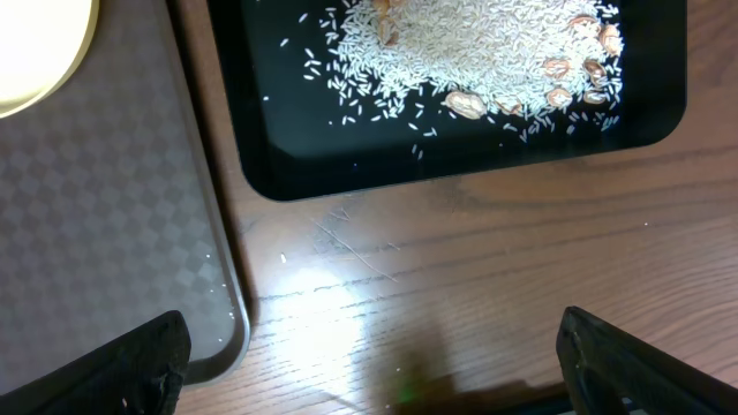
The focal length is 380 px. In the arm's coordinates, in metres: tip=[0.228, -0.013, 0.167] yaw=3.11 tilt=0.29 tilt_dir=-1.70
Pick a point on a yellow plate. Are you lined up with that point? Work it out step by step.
Yellow plate: at (47, 27)
Spot straight below the gripper: (359, 218)
Error right in the image ≈ -0.202 m
Error up in the image ≈ 0.127 m
Image right, in the arm's axes = (cos(yaw), sin(yaw)) = (cos(3.11), sin(3.11)) = (-1.000, 0.032)
Image up, in the arm's axes = (-sin(yaw), cos(yaw)) = (-0.032, -1.000)
Move = error right · image right + error up · image up = -0.202 · (-1.000, 0.032) + 0.127 · (-0.032, -1.000) = (0.198, -0.133) m
Target = tip + move = (0.228, -0.013) + (0.198, -0.133) = (0.426, -0.146) m
Distance to move = √(0.198² + (-0.133)²) = 0.239 m
Lined up (within 0.02 m)? 0.239 ≥ 0.02, so no
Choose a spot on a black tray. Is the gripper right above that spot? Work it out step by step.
Black tray: at (308, 159)
Spot straight below the gripper: (359, 218)
Error right in the image ≈ -0.035 m
Error up in the image ≈ 0.043 m
Image right, in the arm's axes = (cos(yaw), sin(yaw)) = (cos(3.11), sin(3.11)) = (-1.000, 0.032)
Image up, in the arm's axes = (-sin(yaw), cos(yaw)) = (-0.032, -1.000)
Move = error right · image right + error up · image up = -0.035 · (-1.000, 0.032) + 0.043 · (-0.032, -1.000) = (0.034, -0.044) m
Target = tip + move = (0.228, -0.013) + (0.034, -0.044) = (0.262, -0.057) m
Distance to move = √(0.034² + (-0.044)²) = 0.056 m
Lined up (within 0.02 m)? 0.056 ≥ 0.02, so no
